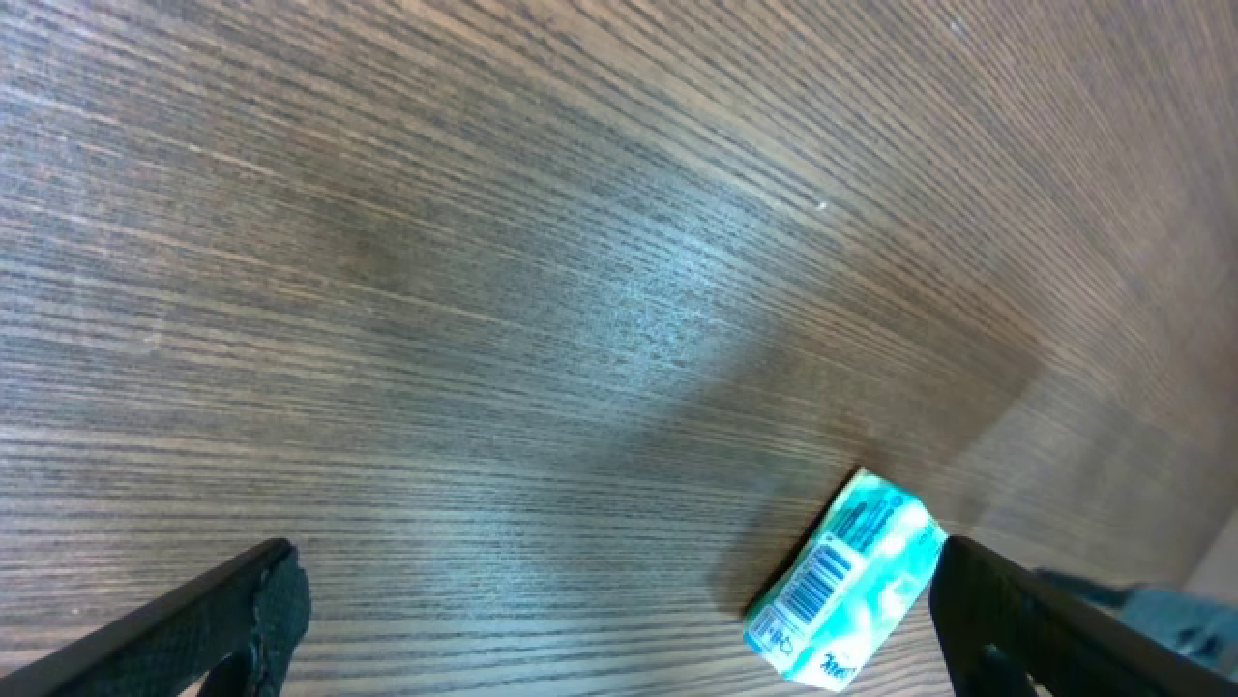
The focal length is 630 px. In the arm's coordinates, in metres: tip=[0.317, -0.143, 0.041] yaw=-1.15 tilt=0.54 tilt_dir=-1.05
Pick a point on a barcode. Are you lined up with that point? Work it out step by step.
Barcode: pixel (809, 591)
Where the gripper would land: (487, 415)
Error right in the image ≈ 0.102 m
Error up in the image ≈ -0.091 m
Image right, in the arm's axes = (cos(yaw), sin(yaw)) = (cos(-1.15), sin(-1.15)) = (0.408, -0.913)
Image up, in the arm's axes = (-sin(yaw), cos(yaw)) = (0.913, 0.408)
Move = error right · image right + error up · image up = 0.102 · (0.408, -0.913) + (-0.091) · (0.913, 0.408) = (-0.041, -0.130) m
New position = tip + move = (0.317, -0.143) + (-0.041, -0.130) = (0.276, -0.273) m
Length of the move = √((-0.041)² + (-0.130)²) = 0.136 m
Lined up (within 0.02 m)? 0.136 ≥ 0.02, so no
